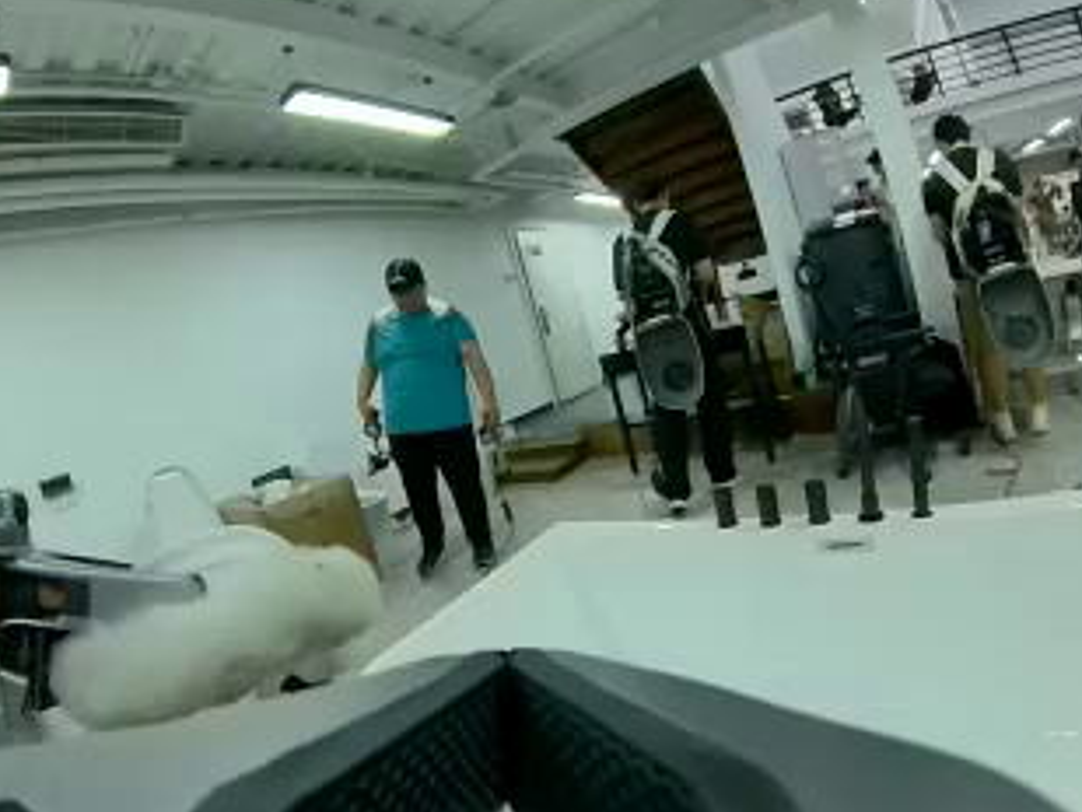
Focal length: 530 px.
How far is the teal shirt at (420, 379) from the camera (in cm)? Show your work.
True size ≈ 56.0 cm
Edges: (420, 313), (420, 432)
Size in pixels = 432 - 313 = 119 px
Distance from the camera = focal length · true size / size in pixels = 530 · 56.0 / 119 = 249.4 cm
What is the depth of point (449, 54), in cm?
256.8
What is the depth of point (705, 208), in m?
4.451
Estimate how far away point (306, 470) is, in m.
3.158
